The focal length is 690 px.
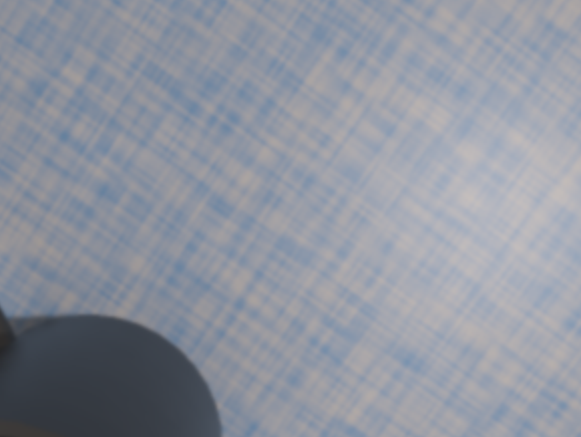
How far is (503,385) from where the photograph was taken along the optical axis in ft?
0.746

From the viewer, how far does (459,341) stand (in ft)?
0.741

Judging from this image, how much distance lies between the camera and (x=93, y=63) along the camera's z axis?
8.38 inches

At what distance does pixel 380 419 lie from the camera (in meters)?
0.225

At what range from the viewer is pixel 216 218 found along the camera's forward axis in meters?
0.218

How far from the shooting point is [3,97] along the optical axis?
21.1 centimetres

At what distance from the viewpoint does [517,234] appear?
0.226 m
